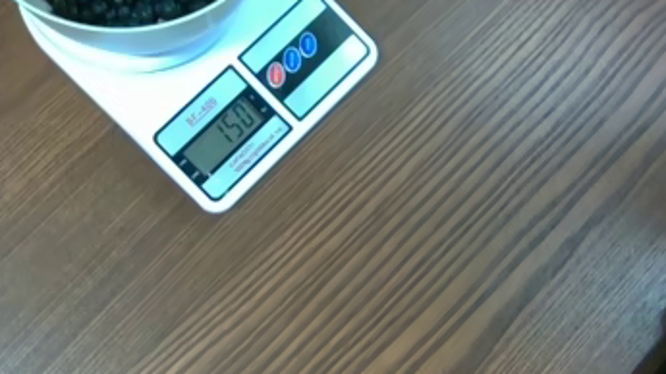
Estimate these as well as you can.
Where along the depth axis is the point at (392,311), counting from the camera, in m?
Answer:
about 0.391 m
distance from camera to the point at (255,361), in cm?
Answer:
about 36.9 cm
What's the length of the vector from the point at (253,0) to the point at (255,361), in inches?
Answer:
about 8.7 in
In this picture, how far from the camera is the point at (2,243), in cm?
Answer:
about 35.6 cm
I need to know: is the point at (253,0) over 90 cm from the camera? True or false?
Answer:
false
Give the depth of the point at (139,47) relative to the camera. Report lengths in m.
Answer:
about 0.323 m
